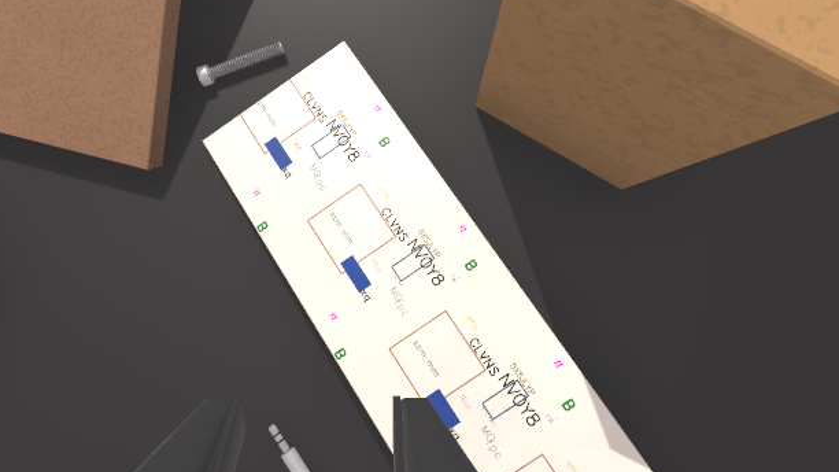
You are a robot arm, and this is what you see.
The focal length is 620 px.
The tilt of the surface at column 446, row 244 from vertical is 82 degrees.
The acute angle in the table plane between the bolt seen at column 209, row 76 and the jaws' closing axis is 18 degrees.
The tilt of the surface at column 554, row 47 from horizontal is 90 degrees.
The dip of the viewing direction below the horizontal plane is 88 degrees.
